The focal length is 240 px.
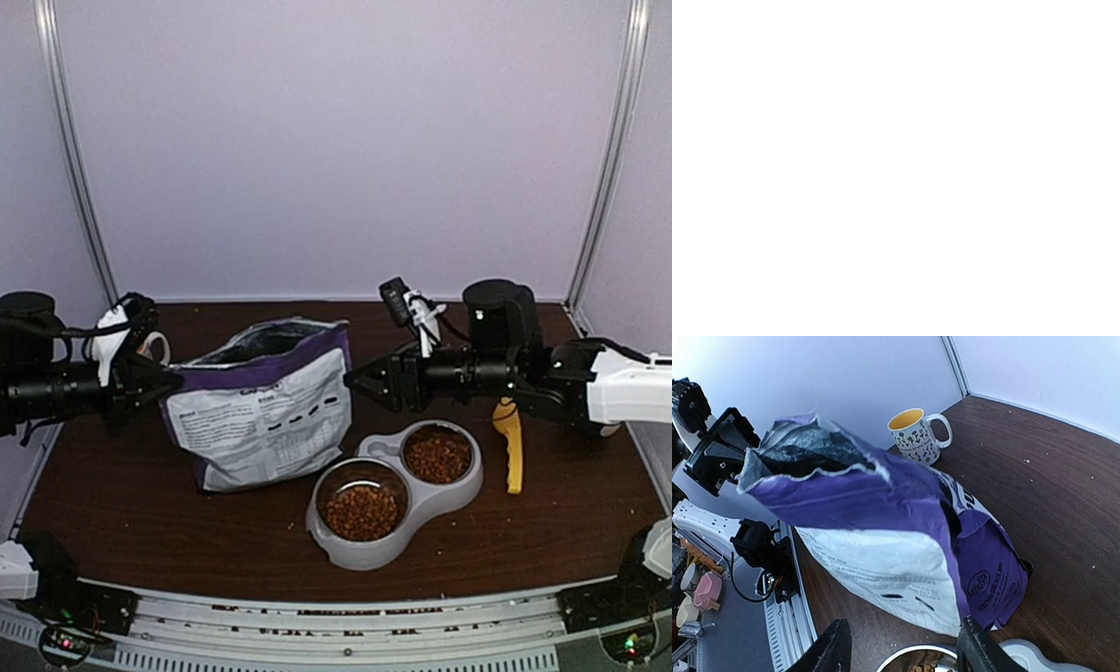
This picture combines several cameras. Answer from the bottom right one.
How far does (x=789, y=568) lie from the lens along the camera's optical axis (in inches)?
19.87

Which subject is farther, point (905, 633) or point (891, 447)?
point (891, 447)

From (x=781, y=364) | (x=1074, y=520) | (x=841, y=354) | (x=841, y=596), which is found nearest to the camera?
(x=1074, y=520)

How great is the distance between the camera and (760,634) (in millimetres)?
410

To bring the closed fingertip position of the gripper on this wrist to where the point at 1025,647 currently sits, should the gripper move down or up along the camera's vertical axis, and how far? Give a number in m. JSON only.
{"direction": "down", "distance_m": 0.101}

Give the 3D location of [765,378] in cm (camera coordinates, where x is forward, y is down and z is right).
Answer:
(48.1, -31.5, -34.1)

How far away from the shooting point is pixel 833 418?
0.624 meters

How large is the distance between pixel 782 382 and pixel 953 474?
486 millimetres

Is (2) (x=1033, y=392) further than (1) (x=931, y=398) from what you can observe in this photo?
No

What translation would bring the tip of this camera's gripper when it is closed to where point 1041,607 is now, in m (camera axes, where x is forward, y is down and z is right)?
(0.164, 0.085, 0.188)

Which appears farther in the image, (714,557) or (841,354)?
(714,557)

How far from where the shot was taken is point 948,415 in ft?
2.223

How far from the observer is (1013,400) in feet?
1.946

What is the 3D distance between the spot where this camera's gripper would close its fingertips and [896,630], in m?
0.270

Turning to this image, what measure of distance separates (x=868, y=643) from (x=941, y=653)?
15.2 centimetres

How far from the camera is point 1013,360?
497 mm

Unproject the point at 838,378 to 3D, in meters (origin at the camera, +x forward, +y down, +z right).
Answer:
(0.573, -0.337, -0.167)

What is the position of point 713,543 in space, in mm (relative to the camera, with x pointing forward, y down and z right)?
(594, 132, -598)

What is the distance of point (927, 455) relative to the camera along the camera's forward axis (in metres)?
0.524

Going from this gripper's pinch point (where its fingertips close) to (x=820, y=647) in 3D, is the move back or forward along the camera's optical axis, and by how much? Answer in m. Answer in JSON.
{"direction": "back", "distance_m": 0.025}

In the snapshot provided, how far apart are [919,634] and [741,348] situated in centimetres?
71.2

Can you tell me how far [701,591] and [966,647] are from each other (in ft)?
2.634

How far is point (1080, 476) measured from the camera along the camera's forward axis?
0.350 m

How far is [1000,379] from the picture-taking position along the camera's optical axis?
0.590 metres

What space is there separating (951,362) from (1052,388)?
36.8 cm

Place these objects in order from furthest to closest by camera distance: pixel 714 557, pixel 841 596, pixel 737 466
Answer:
1. pixel 714 557
2. pixel 841 596
3. pixel 737 466

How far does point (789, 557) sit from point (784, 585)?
3.09 inches
